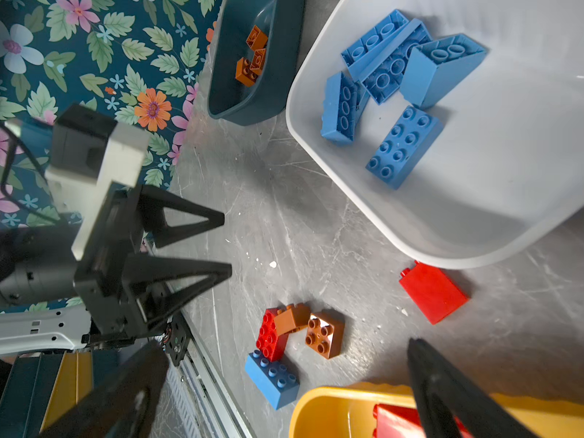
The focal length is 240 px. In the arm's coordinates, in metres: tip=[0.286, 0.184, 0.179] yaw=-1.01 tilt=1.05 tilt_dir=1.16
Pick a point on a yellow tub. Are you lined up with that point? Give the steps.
Yellow tub: at (332, 411)
Where the gripper would land if it went straight down: (421, 323)
Gap right in the picture: about -0.079 m
Gap up in the picture: about -0.072 m
Picture right, in the arm's axes = (cos(yaw), sin(yaw)) = (cos(-1.01), sin(-1.01)) = (0.532, -0.847)
Picture up, in the arm's axes = (-sin(yaw), cos(yaw)) = (0.847, 0.532)
Move = gap right * picture right + gap up * picture up = -0.079 * (0.532, -0.847) + (-0.072) * (0.847, 0.532) = (-0.103, 0.029) m
New position = tip + move = (0.286, 0.184) + (-0.103, 0.029) = (0.183, 0.213) m
Distance to move = sqrt((-0.103)^2 + 0.029^2) = 0.107 m
Lined up (within 0.02 m)? 0.107 >= 0.02, so no
